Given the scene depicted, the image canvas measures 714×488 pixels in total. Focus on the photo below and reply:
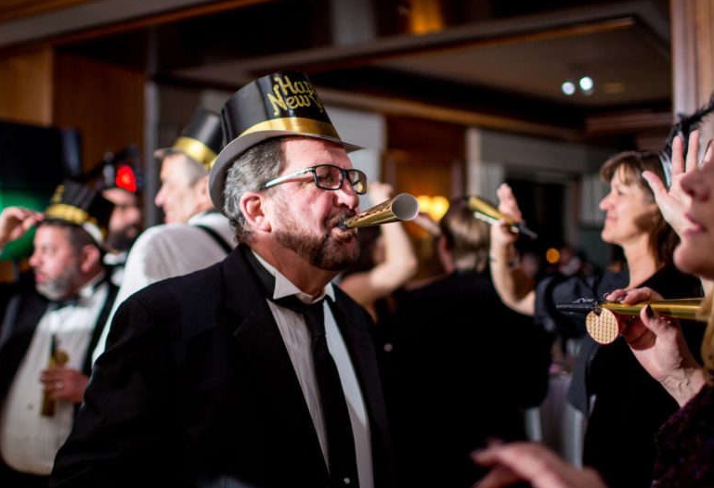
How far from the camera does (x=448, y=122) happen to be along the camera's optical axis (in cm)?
639

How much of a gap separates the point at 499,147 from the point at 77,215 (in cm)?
310

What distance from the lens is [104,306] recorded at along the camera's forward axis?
290 cm

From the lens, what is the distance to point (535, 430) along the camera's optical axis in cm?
335

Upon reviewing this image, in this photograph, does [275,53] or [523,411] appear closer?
[523,411]

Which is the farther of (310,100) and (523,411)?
(523,411)

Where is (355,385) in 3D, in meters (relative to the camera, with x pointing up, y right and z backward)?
(-0.30, 0.00, -1.76)

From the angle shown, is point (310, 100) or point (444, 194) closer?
point (310, 100)

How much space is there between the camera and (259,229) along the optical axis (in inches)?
67.0

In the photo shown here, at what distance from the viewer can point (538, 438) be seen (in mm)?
3348

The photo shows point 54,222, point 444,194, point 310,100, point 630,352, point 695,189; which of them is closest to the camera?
point 695,189

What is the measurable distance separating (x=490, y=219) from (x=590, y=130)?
2.43ft

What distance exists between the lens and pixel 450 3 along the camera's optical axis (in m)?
3.69

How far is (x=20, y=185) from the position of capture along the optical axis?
347cm

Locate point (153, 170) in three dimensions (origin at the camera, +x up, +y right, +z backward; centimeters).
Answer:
(48, -132, -535)

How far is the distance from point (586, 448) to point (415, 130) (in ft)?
14.7

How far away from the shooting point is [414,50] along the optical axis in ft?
14.9

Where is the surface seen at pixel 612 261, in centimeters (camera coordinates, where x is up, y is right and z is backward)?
(-6, 90, -297)

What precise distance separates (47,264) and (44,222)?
6.4 inches

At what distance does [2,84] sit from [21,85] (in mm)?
144

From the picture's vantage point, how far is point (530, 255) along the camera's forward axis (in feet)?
12.0

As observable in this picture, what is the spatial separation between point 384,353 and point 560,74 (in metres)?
1.89

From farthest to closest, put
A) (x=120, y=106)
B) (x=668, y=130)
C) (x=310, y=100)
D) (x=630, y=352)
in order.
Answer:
(x=120, y=106) > (x=668, y=130) > (x=630, y=352) > (x=310, y=100)
